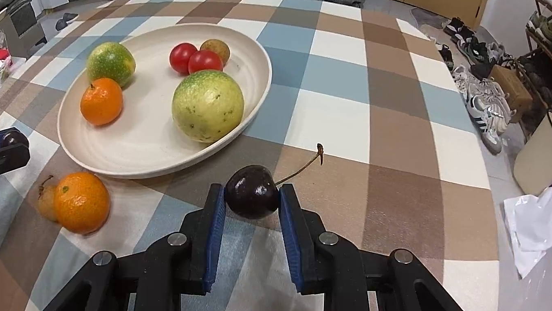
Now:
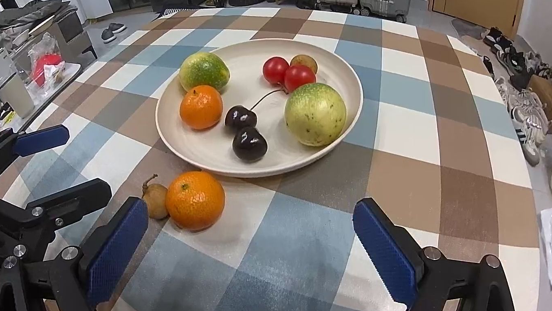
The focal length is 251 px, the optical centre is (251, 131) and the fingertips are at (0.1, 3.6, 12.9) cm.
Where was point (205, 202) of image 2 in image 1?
[83, 206]
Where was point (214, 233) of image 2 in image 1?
[102, 238]
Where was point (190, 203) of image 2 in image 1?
[69, 207]
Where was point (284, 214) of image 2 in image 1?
[169, 218]
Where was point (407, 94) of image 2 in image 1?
[338, 80]
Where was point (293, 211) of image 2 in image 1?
[178, 215]
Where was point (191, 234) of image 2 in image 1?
[83, 238]
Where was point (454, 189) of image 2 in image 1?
[386, 193]
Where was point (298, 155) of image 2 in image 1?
[191, 152]
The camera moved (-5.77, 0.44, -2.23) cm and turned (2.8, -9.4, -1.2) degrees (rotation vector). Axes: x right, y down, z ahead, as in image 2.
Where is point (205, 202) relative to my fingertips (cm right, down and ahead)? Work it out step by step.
In image 1: (83, 206)
Lens distortion: too large to triangulate
Depth by eye ~ 17.1 cm
Right of the camera ~ -3.3 cm
Down from the camera ~ 5.1 cm
From the fingertips = (right, down, depth) - fingertips = (-3.3, 5.1, 17.1) - (0.1, 3.6, 12.9) = (-3.4, 1.5, 4.2) cm
Between the fingers? no
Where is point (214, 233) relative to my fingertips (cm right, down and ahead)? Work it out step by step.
In image 1: (102, 238)
Lens distortion: too large to triangulate
Depth by eye ~ 18.5 cm
Right of the camera ~ -2.9 cm
Down from the camera ~ 8.1 cm
From the fingertips = (right, down, depth) - fingertips = (-2.9, 8.1, 18.5) - (0.1, 3.6, 12.9) = (-3.0, 4.5, 5.6) cm
Between the fingers? no
